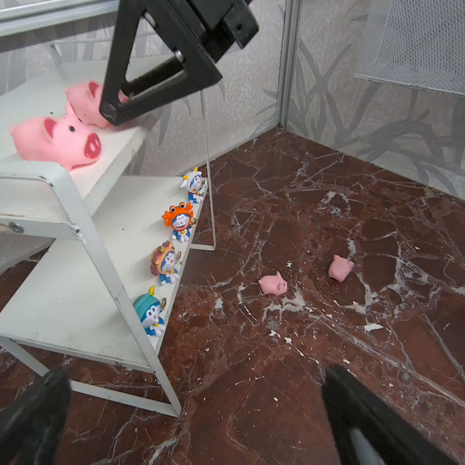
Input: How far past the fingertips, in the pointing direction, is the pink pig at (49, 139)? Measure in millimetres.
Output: 87 mm
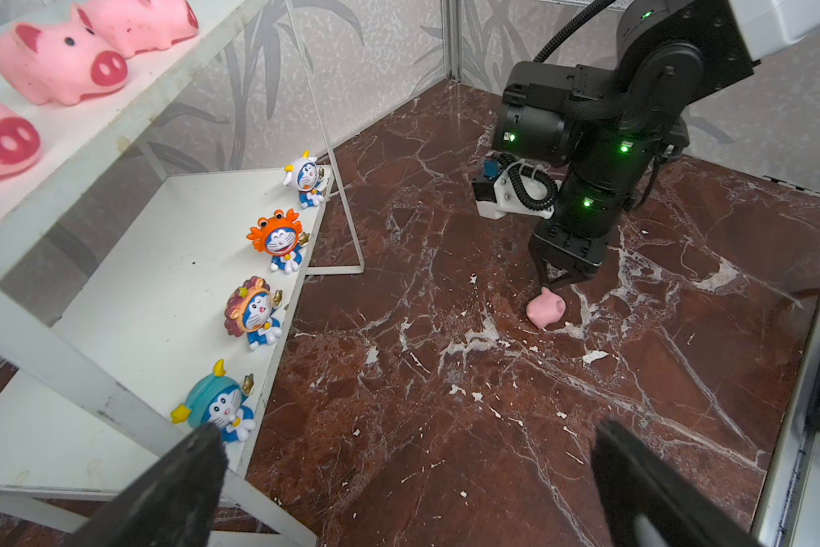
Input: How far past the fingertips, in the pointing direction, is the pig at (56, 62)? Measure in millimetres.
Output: 100 mm
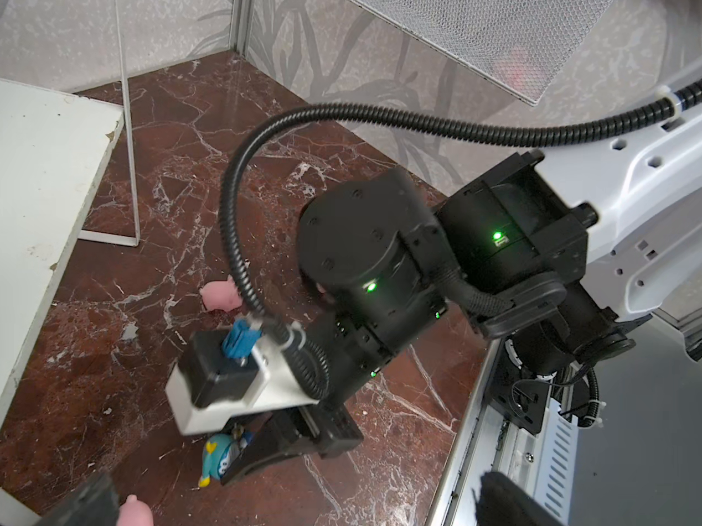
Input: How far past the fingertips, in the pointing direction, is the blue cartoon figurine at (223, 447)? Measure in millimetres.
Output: 138 mm
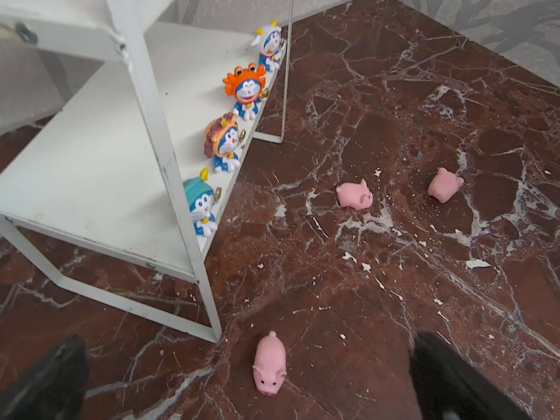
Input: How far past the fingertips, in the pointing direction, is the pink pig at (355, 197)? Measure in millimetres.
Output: 311 mm
